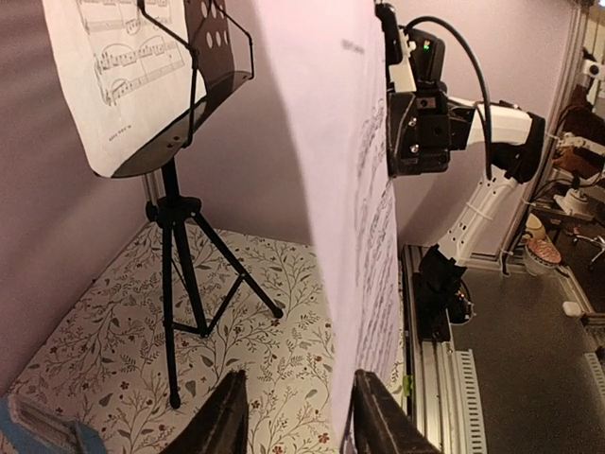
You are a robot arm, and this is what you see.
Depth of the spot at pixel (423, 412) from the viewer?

45.3cm.

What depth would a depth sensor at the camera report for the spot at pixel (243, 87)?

68.9cm.

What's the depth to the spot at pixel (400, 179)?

75.7cm.

